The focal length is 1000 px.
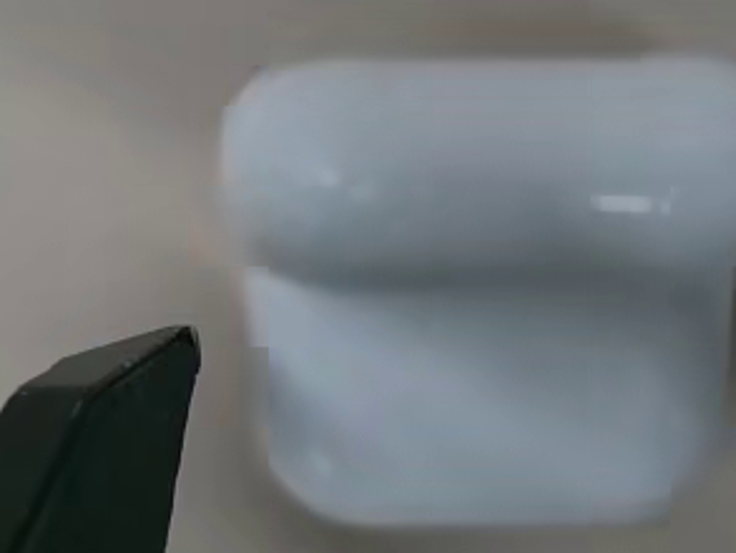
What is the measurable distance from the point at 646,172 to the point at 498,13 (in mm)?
29

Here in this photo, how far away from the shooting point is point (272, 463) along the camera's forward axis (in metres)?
0.105

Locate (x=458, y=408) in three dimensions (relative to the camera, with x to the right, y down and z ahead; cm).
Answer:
(0.9, 1.2, 9.2)

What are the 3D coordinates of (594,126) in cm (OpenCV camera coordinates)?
(1.9, -1.3, 8.3)

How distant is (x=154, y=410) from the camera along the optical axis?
9.1cm

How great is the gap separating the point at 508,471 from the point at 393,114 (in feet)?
0.121

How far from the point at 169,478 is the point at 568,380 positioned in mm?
39

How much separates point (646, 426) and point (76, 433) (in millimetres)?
53

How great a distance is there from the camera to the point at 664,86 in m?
0.085

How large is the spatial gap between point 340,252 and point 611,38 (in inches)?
1.57

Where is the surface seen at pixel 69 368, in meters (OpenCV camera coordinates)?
(-0.026, 0.008, 0.087)

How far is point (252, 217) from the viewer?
8.6 centimetres

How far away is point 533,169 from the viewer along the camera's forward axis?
0.268 ft

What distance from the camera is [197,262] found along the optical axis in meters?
0.110

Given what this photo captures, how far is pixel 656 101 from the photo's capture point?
0.276 ft

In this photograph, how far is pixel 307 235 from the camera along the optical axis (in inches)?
3.32

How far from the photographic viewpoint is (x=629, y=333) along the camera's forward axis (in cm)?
9.1
